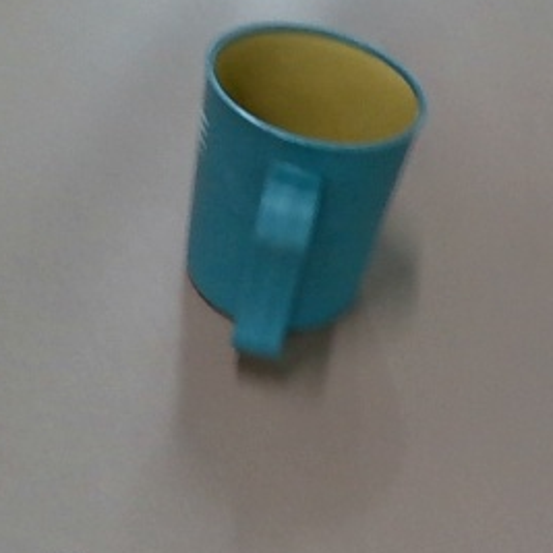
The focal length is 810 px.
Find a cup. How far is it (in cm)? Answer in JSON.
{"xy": [313, 119], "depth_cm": 32.9}
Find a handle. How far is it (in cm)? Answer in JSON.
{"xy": [290, 201], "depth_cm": 25.5}
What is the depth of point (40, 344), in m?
0.285
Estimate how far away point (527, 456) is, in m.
0.306
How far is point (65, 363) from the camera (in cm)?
28.2
